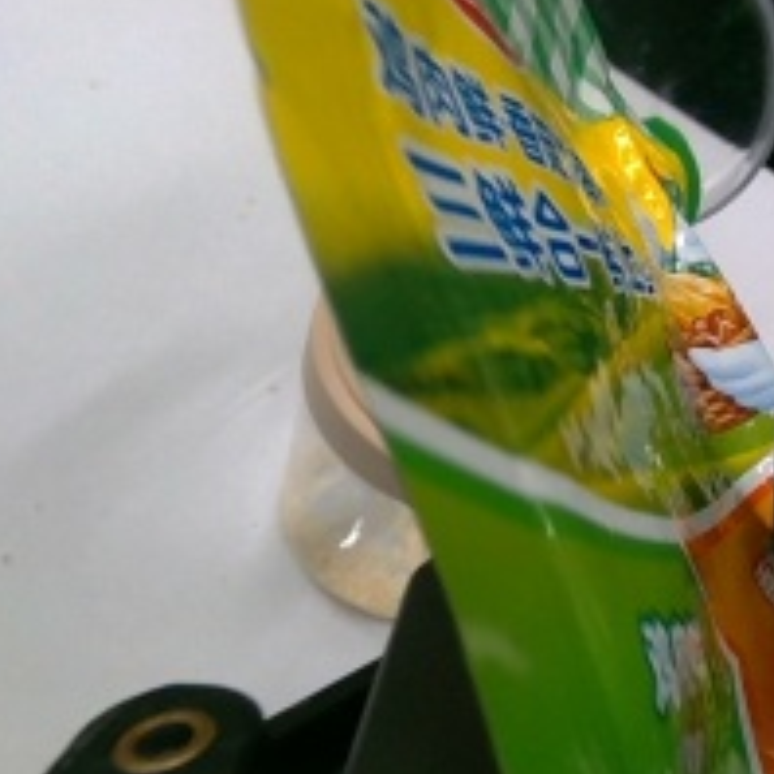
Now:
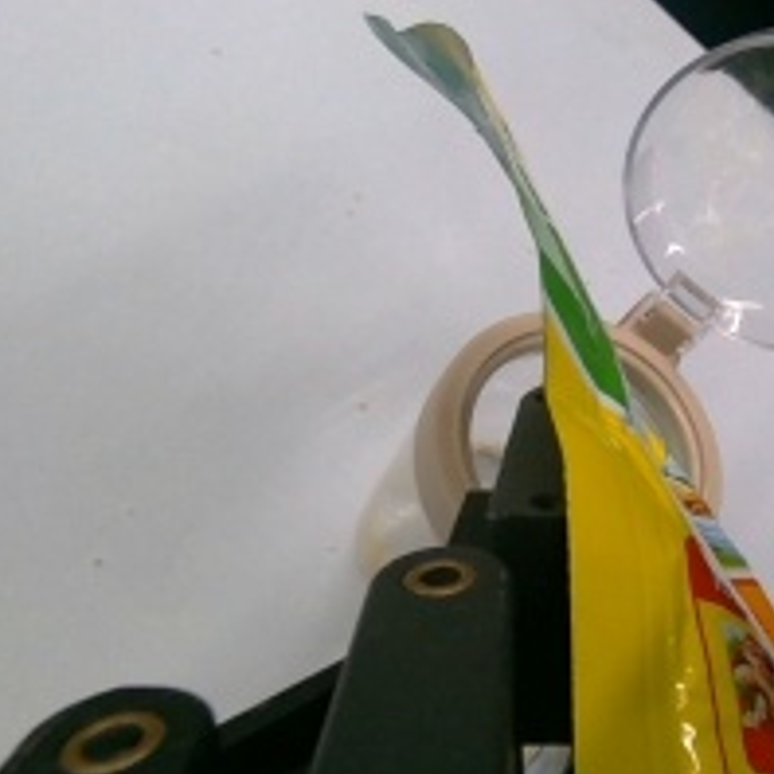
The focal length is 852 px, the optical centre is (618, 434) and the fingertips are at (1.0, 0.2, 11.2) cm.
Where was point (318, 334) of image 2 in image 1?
[223, 325]
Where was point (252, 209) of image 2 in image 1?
[146, 220]
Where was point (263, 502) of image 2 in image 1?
[178, 485]
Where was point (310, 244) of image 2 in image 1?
[208, 246]
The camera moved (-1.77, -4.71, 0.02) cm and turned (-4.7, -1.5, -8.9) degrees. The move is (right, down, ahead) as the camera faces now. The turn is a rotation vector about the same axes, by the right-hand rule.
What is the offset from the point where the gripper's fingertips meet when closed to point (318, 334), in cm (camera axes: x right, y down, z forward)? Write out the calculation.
In image 1: (223, 325)
Lens distortion: small
Corrected for the turn = (223, 325) rotated by (4.7, 1.5, 8.9) degrees = (270, 196)
Parallax in y = 196 - 334 = -138 px
Pixels from centre = 196 - 434 = -238 px
Depth = (focal length * move down - pixels from centre * move ahead) / parallax = (852 * (-4.71) - (-238) * 0.02) / (-138) = (-4012.92 - (-4.76)) / (-138) = -4008.16 / (-138) = 29.0 cm
Right of the camera = (x - centre x) * depth / focal length = (318 - 618) * 29.0 / 852 = -10.2 cm
Down from the camera = (y - centre y) * depth / focal length = (334 - 434) * 29.0 / 852 = -3.4 cm
From the fingertips = (right, down, depth) - fingertips = (-10.2, -3.4, 29.0) - (1.0, 0.2, 11.2) = (-11.2, -3.6, 17.8) cm
Between the fingers? no
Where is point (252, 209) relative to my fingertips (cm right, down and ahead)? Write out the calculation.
In image 1: (146, 220)
Lens distortion: small
Corrected for the turn = (146, 220) rotated by (4.7, 1.5, 8.9) degrees = (207, 77)
Parallax in y = 77 - 209 = -132 px
Pixels from centre = 77 - 434 = -357 px
Depth = (focal length * move down - pixels from centre * move ahead) / parallax = (852 * (-4.71) - (-357) * 0.02) / (-132) = (-4012.92 - (-7.14)) / (-132) = -4005.78 / (-132) = 30.3 cm
Right of the camera = (x - centre x) * depth / focal length = (252 - 618) * 30.3 / 852 = -13.0 cm
Down from the camera = (y - centre y) * depth / focal length = (209 - 434) * 30.3 / 852 = -8.0 cm
From the fingertips = (right, down, depth) - fingertips = (-13.0, -8.0, 30.3) - (1.0, 0.2, 11.2) = (-14.0, -8.2, 19.1) cm
Between the fingers? no
